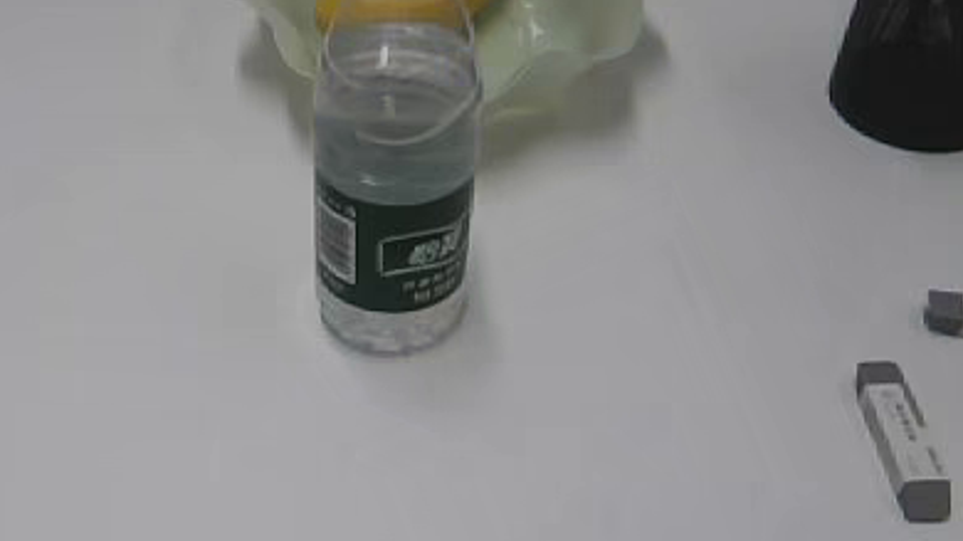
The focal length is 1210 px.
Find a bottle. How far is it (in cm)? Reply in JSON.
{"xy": [396, 107], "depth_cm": 39.8}
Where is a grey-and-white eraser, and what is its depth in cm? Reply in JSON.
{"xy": [890, 411], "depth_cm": 44.4}
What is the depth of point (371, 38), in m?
0.393
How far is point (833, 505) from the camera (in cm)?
42.9
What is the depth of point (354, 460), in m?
0.442
